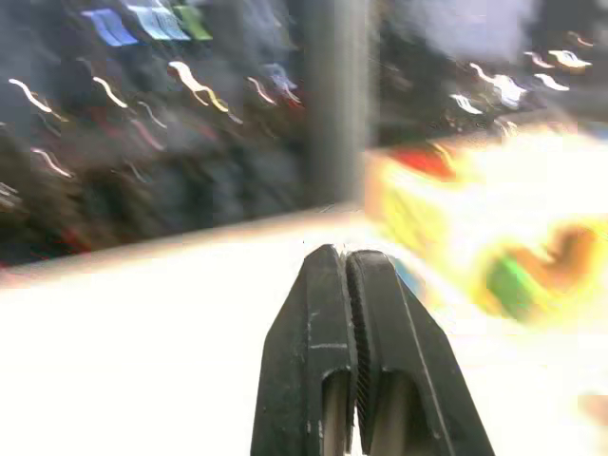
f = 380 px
Please tell me the depth of the spot at pixel (338,281) as seen from the camera.
Options: 14.5 centimetres | 4.1 centimetres | 27.3 centimetres | 7.7 centimetres
7.7 centimetres
Which of the spot at pixel (291,295) and the spot at pixel (403,232) is the camera farther from?
Options: the spot at pixel (291,295) | the spot at pixel (403,232)
the spot at pixel (403,232)
From where the camera is, is the spot at pixel (352,257) the more distant one compared to the spot at pixel (571,276)?
Options: Yes | No
No
What's the depth of the spot at pixel (213,40) in this frame?
Options: 55.8 centimetres | 82.1 centimetres
82.1 centimetres
The spot at pixel (365,310) is how far from the camera?
Options: 3.4 centimetres | 14.5 centimetres | 7.0 centimetres
7.0 centimetres
Calculate the distance from the spot at pixel (571,276) to the spot at pixel (338,281).
Options: 32.3 centimetres | 66.5 centimetres
32.3 centimetres
Find the distance between the spot at pixel (365,310) and the spot at pixel (291,295).
1.6 centimetres
